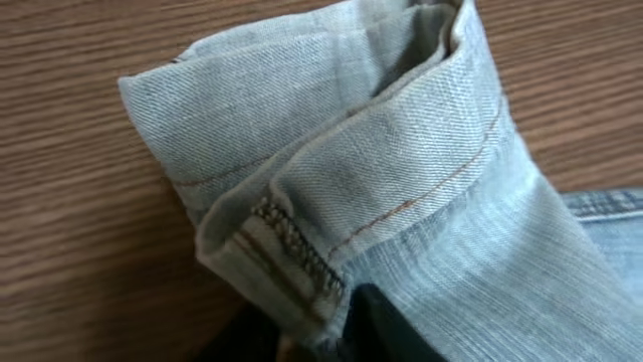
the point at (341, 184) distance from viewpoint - 9.7 cm
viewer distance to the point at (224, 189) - 10.4 cm
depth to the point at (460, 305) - 10.4 cm
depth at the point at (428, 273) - 10.6 cm
